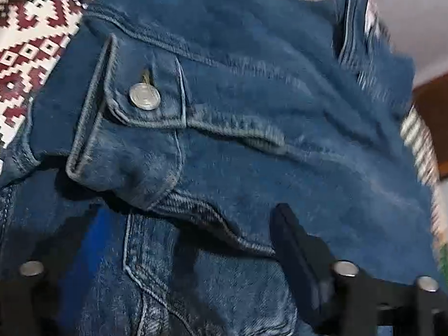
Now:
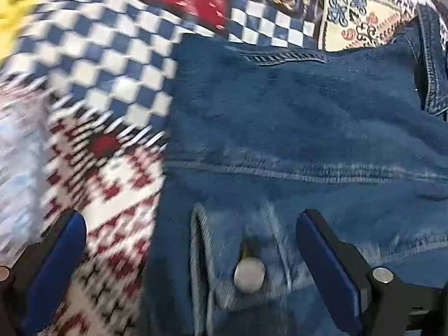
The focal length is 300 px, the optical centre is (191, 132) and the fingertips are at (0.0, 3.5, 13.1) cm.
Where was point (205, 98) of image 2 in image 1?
out of view
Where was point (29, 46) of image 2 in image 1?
out of view
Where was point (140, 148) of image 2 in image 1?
out of view
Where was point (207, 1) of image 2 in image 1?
out of view
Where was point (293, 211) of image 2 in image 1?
[196, 69]
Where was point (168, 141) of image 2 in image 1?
out of view
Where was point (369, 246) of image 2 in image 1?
[274, 129]
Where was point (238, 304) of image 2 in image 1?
[128, 116]
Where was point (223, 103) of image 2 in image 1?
out of view
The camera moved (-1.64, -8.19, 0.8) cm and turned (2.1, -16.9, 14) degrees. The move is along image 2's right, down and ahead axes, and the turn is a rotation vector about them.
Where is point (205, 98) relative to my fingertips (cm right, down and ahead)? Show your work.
Match in image 1: out of view, so can't triangulate
Depth ≈ 19.9 cm
Right of the camera = (x - centre x) * depth / focal length = (205 - 191) * 19.9 / 300 = 0.9 cm
Down from the camera = (y - centre y) * depth / focal length = (98 - 132) * 19.9 / 300 = -2.3 cm
Offset = (right, down, depth) - fingertips = (0.9, -2.3, 19.9) - (0.0, 3.5, 13.1) = (0.9, -5.8, 6.8) cm
Between the fingers? no
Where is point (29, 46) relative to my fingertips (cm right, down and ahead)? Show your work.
Match in image 1: out of view, so can't triangulate
Depth ≈ 15.9 cm
Right of the camera ≈ -9.9 cm
Down from the camera ≈ -5.2 cm
Offset = (right, down, depth) - fingertips = (-9.9, -5.2, 15.9) - (0.0, 3.5, 13.1) = (-9.9, -8.7, 2.8) cm
Between the fingers? no
